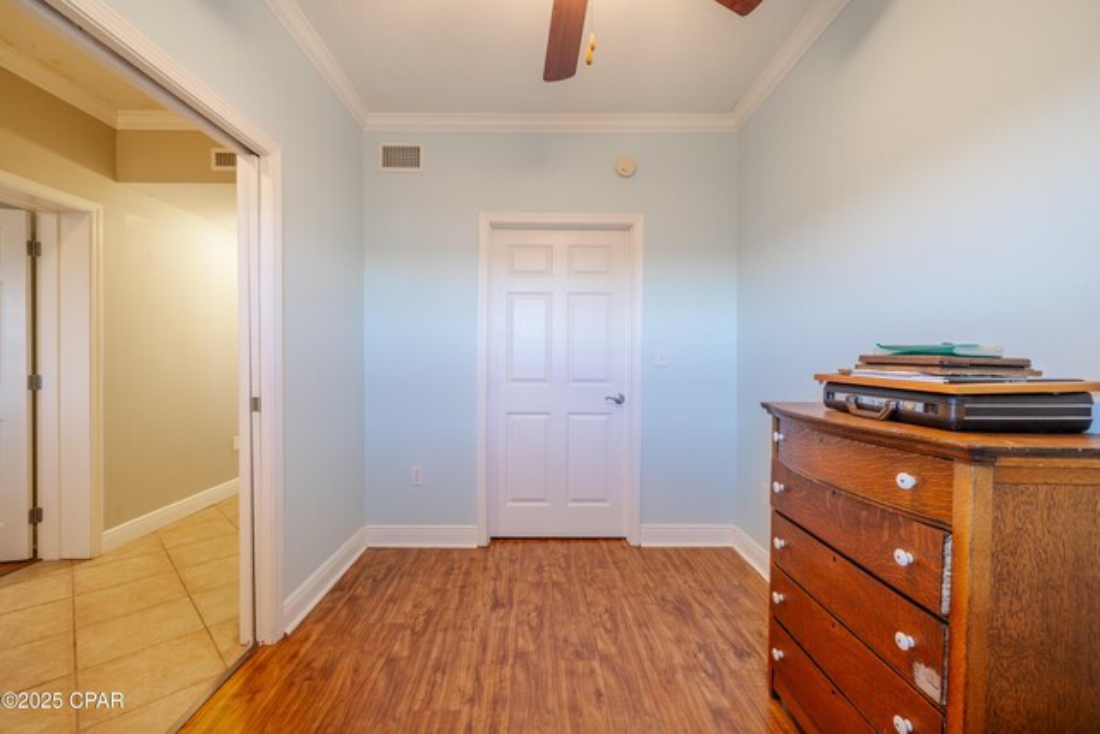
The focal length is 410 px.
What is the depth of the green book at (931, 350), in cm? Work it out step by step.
Edges: (875, 347), (1003, 351)
Real span ~ 30.2 cm
Apparent span = sqrt((1003 - 875)**2 + (351 - 347)**2) = 128 px
Distance = focal length * real span / apparent span = 410 * 30.2 / 128 = 96.7 cm
